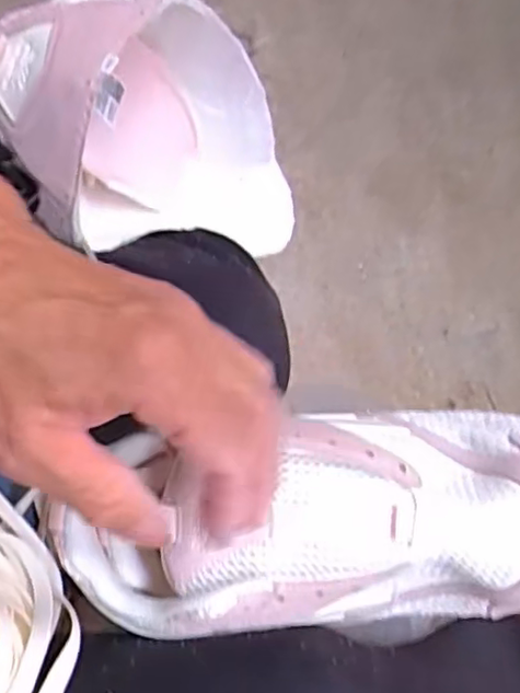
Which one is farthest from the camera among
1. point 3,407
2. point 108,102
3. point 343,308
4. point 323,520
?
point 343,308

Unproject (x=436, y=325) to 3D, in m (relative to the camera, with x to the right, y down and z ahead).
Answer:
(0.185, -0.020, 0.762)

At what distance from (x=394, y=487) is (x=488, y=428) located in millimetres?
73

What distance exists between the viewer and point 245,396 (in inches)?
8.76

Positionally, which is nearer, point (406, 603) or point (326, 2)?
point (406, 603)

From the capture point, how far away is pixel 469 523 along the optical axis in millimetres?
305

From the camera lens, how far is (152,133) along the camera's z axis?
1.505 feet

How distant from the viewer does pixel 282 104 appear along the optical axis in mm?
871

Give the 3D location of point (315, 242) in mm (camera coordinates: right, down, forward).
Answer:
(61, -116, 807)

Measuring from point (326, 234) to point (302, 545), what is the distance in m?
0.563

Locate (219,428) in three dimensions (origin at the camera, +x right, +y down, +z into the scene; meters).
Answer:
(-0.012, 0.024, 0.202)

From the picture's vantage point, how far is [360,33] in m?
0.925

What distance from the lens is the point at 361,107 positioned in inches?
33.37

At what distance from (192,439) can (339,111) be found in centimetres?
73.3

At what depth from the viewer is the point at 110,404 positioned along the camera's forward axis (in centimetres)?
19.8

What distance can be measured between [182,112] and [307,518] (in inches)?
10.86

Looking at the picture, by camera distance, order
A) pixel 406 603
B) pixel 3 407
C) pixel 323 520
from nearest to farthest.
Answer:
pixel 3 407 < pixel 323 520 < pixel 406 603

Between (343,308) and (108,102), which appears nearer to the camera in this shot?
(108,102)

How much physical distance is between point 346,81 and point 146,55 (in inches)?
19.63

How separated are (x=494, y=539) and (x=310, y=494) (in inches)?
3.22

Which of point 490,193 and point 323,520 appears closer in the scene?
point 323,520

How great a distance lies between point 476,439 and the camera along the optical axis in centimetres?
34.3

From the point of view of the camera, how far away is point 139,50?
0.403m
